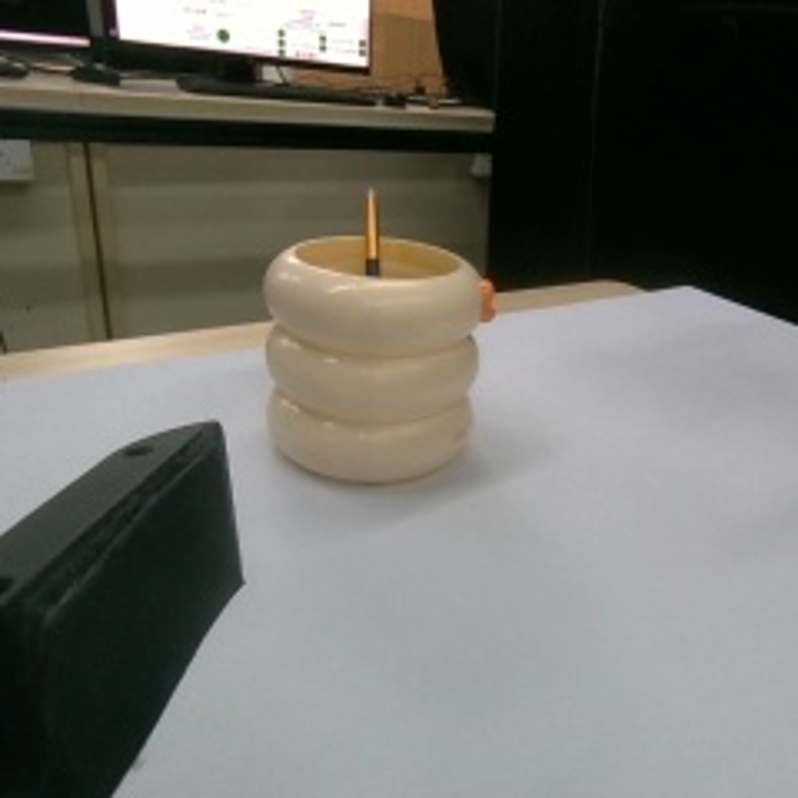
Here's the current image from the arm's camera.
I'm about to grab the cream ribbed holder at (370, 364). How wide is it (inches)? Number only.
3.8
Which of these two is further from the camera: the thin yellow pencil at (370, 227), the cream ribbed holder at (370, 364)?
thin yellow pencil
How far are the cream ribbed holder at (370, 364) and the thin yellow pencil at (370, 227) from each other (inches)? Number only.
3.5
